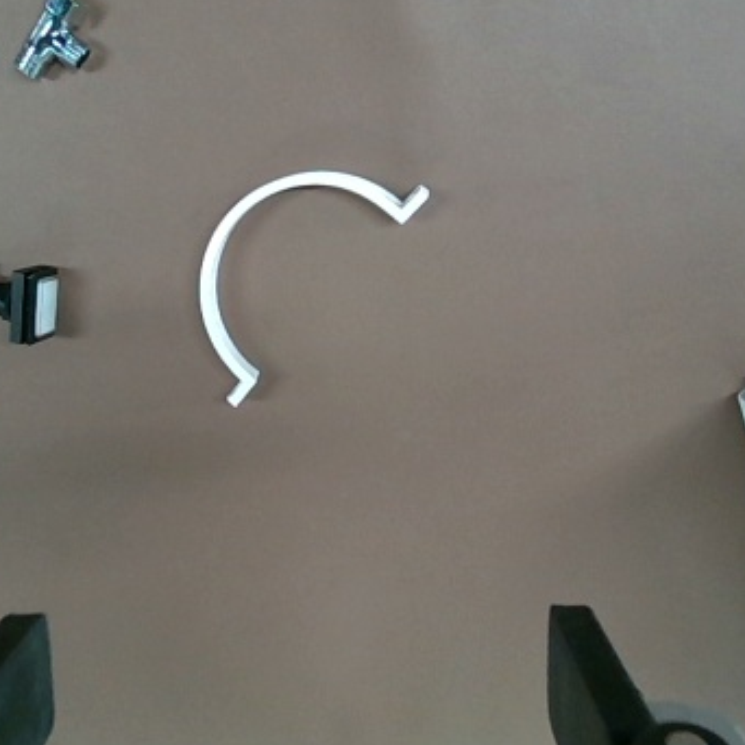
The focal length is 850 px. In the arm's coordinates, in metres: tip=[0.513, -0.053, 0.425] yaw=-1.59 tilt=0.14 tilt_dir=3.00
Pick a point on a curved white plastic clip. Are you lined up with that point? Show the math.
Curved white plastic clip: at (401, 210)
Spot straight below the gripper: (352, 258)
Gap right in the picture ≈ 0.033 m
Gap up in the picture ≈ 0.035 m
Picture right, in the arm's axes = (cos(yaw), sin(yaw)) = (cos(-1.59), sin(-1.59)) = (-0.019, -1.000)
Picture up, in the arm's axes = (-sin(yaw), cos(yaw)) = (1.000, -0.019)
Move = gap right · picture right + gap up · picture up = 0.033 · (-0.019, -1.000) + 0.035 · (1.000, -0.019) = (0.034, -0.034) m
New position = tip + move = (0.513, -0.053) + (0.034, -0.034) = (0.547, -0.087) m
Distance to move = √(0.034² + (-0.034)²) = 0.048 m
Lined up (within 0.02 m)? 0.048 ≥ 0.02, so no
